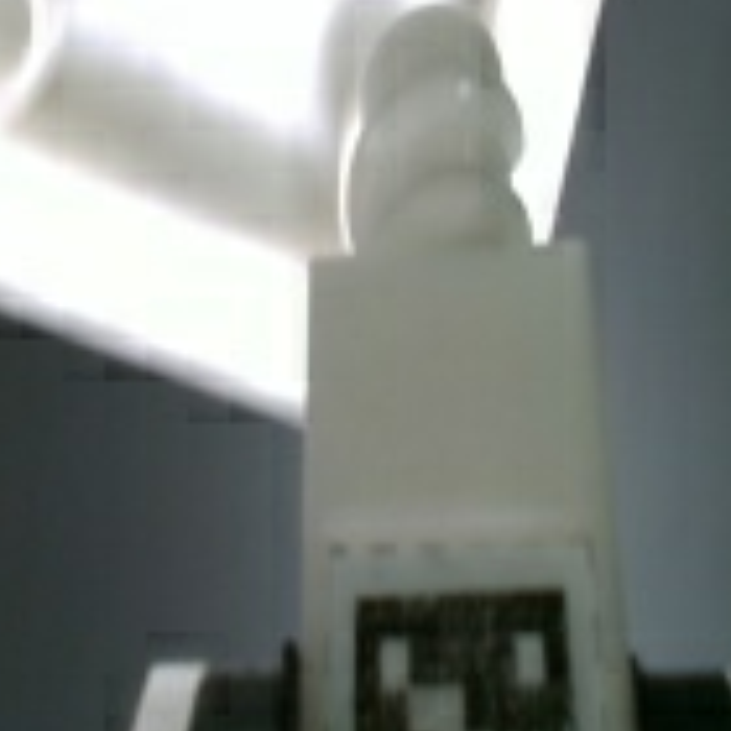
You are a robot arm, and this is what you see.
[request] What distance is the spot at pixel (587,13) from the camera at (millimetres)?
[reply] 222 millimetres
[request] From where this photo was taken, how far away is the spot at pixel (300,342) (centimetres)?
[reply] 24.2 centimetres
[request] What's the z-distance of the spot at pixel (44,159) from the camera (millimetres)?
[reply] 244 millimetres
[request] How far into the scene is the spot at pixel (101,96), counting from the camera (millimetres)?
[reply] 250 millimetres
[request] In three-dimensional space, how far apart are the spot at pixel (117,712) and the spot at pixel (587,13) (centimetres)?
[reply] 20.8 centimetres
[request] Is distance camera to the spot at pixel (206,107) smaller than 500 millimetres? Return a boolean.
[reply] true
